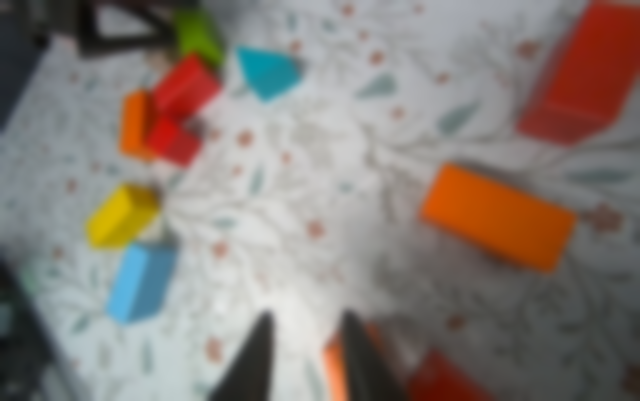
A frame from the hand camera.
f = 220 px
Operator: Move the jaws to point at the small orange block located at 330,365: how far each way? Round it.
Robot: right by 1 cm, down by 5 cm
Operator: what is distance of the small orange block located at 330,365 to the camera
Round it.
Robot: about 12 cm
